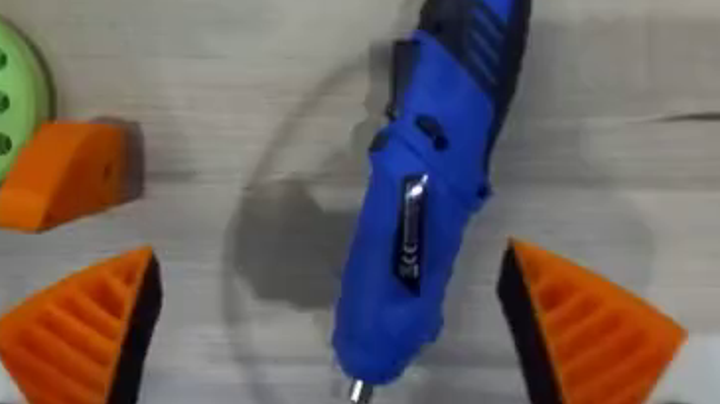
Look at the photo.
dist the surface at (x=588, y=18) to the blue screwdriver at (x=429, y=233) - 12.6 cm
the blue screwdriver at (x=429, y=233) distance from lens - 30.5 cm
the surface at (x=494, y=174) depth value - 34.4 cm
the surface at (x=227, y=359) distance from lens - 35.6 cm
